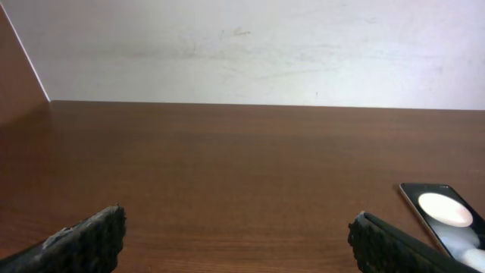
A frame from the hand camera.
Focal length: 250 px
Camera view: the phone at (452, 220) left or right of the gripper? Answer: right
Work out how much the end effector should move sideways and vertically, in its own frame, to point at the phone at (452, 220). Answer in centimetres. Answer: right: 25.5; down: 14.9
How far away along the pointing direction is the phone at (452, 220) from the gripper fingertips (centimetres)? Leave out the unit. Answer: 15.2
